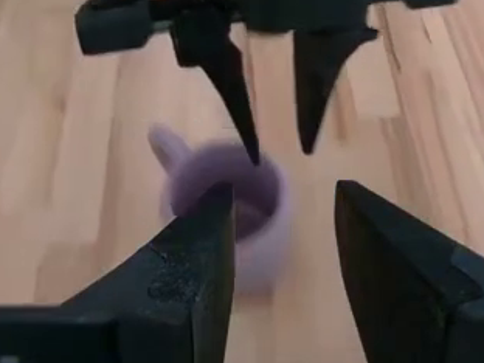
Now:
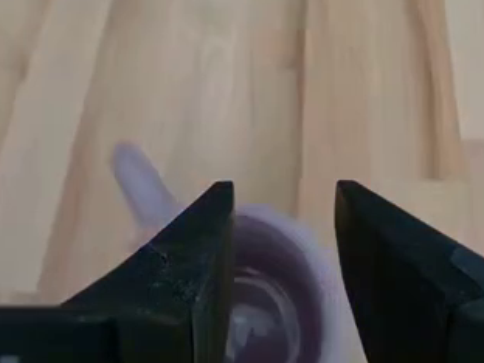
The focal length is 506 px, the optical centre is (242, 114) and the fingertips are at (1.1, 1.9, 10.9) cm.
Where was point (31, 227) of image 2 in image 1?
[87, 203]
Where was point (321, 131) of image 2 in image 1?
[270, 121]
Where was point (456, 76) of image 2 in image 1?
[351, 79]
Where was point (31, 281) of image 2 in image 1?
[93, 235]
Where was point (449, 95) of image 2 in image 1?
[347, 91]
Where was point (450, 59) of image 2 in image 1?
[347, 69]
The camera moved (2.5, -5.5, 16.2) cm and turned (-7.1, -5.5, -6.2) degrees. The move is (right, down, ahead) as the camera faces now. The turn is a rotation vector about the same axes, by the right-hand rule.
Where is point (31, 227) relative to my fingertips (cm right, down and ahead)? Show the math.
Same point in image 1: (87, 203)
Lens distortion: small
Without the rotation = (87, 203) rotated by (7.1, 5.5, 6.2) degrees = (135, 124)
Disparity in x = 135 - 31 = 104 px
Pixels from centre = 135 - 242 = -107 px
Depth = (focal length * move right - pixels from centre * move ahead) / disparity = (506 * 2.5 - (-107) * 16.2) / 104 = (1265 - (-1733.4)) / 104 = 2998.4 / 104 = 28.8 cm
Right of the camera = (x - centre x) * depth / focal length = (31 - 242) * 28.8 / 506 = -12.0 cm
Down from the camera = (y - centre y) * depth / focal length = (227 - 114) * 28.8 / 506 = 6.4 cm
From the fingertips = (right, down, depth) - fingertips = (-12.0, 6.4, 28.8) - (1.1, 1.9, 10.9) = (-13.1, 4.5, 17.9) cm
Between the fingers? no
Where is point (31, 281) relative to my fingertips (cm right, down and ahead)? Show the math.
Same point in image 1: (93, 235)
Lens distortion: small
Without the rotation = (93, 235) rotated by (7.1, 5.5, 6.2) degrees = (139, 155)
Disparity in y = 155 - 281 = -126 px
Pixels from centre = 155 - 114 = 41 px
Depth = (focal length * move down - pixels from centre * move ahead) / disparity = (506 * (-5.5) - 41 * 16.2) / (-126) = (-2783 - 664.2) / (-126) = -3447.2 / (-126) = 27.4 cm
Right of the camera = (x - centre x) * depth / focal length = (31 - 242) * 27.4 / 506 = -11.4 cm
Down from the camera = (y - centre y) * depth / focal length = (281 - 114) * 27.4 / 506 = 9.0 cm
From the fingertips = (right, down, depth) - fingertips = (-11.4, 9.0, 27.4) - (1.1, 1.9, 10.9) = (-12.5, 7.1, 16.5) cm
Between the fingers? no
